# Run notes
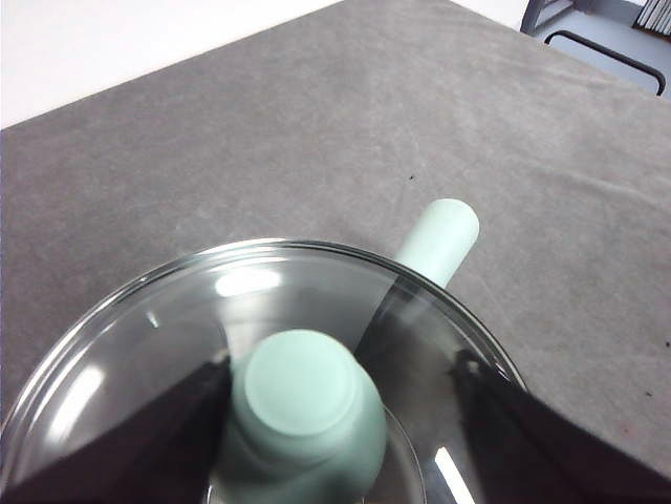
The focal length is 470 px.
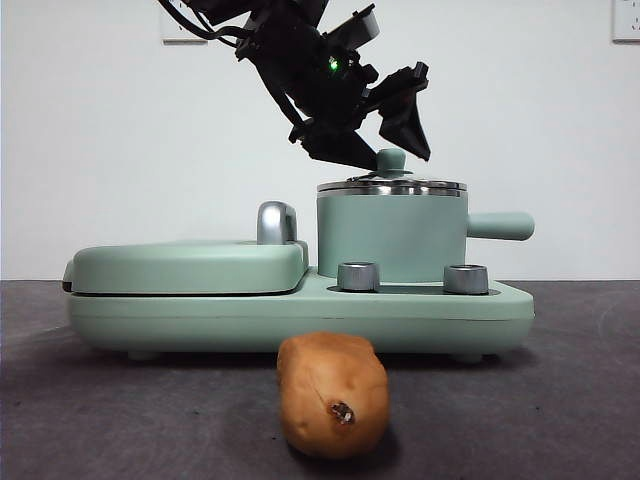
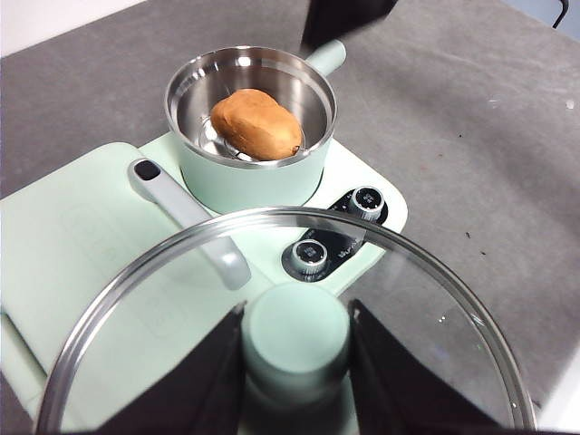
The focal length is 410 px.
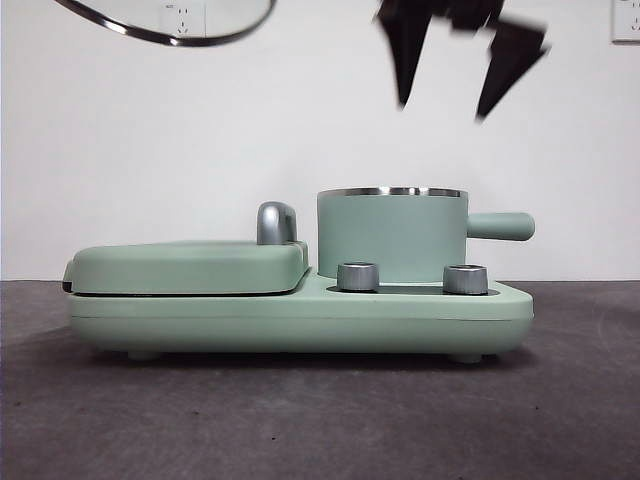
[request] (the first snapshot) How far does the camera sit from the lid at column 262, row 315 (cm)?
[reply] 19.5 cm
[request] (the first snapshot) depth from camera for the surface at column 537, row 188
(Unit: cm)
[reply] 45.7 cm
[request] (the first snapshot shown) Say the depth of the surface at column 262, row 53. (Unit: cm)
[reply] 55.3 cm
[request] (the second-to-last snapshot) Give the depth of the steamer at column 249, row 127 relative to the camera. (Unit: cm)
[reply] 37.2 cm
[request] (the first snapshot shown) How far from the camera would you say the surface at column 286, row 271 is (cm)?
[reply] 19.4 cm
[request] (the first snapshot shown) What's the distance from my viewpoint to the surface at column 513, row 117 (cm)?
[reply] 53.1 cm
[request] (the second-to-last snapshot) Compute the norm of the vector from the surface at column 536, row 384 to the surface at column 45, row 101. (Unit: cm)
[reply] 65.9 cm
